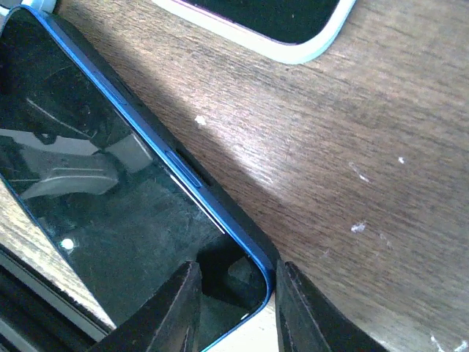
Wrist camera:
Prompt: After exchanging the two side halves of this picture, would the right half contain the phone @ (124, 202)?
Response: yes

Prompt: What sign is the phone's horizontal offset from centre if rightward counts as positive, positive or negative?
Response: negative

